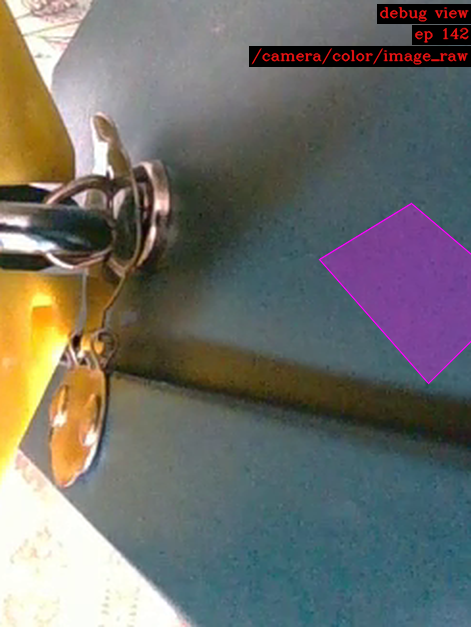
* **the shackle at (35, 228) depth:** 2.9 inches.
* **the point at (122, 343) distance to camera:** 3.4 inches.
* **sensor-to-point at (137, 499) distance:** 3.2 inches.
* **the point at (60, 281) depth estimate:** 3.5 inches.
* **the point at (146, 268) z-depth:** 3.2 inches.
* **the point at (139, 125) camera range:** 3.5 inches.
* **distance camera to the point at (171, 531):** 2.9 inches.
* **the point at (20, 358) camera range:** 3.1 inches.
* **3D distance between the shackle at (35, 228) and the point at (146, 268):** 0.5 inches.
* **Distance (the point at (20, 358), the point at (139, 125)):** 1.2 inches.
